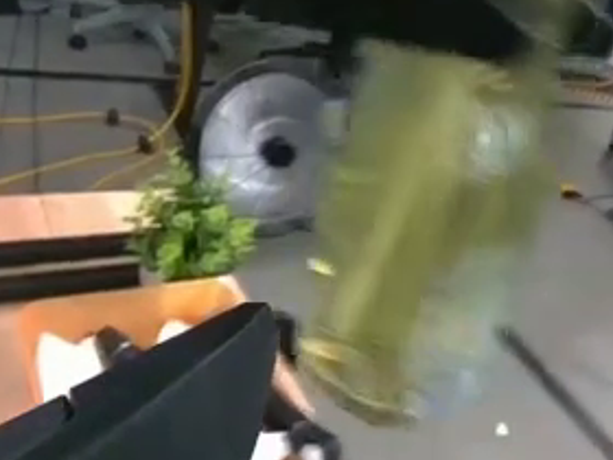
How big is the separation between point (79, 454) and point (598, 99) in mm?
5099

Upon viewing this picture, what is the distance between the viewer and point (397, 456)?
1.813 m

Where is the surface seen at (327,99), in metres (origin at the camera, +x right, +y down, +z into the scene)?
(0.077, -0.433, 2.385)

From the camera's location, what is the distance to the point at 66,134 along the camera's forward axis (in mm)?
2763

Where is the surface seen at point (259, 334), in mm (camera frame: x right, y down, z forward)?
(-6, 15, 105)

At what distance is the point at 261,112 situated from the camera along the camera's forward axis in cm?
227.5

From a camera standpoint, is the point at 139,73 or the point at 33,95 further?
the point at 139,73

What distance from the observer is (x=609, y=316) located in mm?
2526

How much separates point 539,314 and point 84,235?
1936 mm

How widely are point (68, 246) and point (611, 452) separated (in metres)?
1.712

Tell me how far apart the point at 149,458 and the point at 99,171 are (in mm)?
2623

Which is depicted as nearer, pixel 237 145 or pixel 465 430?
pixel 465 430

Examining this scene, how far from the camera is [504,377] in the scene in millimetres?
2139

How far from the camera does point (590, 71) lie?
501.0 centimetres

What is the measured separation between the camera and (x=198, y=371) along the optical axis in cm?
8.6

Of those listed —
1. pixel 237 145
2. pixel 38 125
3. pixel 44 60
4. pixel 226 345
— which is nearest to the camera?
pixel 226 345

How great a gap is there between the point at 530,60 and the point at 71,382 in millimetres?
558

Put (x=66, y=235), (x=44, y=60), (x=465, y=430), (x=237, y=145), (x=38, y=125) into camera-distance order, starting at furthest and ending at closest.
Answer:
(x=44, y=60) > (x=38, y=125) > (x=237, y=145) > (x=465, y=430) > (x=66, y=235)

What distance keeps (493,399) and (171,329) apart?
153.8 centimetres

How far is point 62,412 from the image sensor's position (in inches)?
3.01

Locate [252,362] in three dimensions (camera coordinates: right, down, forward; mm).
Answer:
(-7, 18, 102)

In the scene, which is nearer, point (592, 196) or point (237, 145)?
point (237, 145)

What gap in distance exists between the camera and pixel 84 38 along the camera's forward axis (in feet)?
11.154
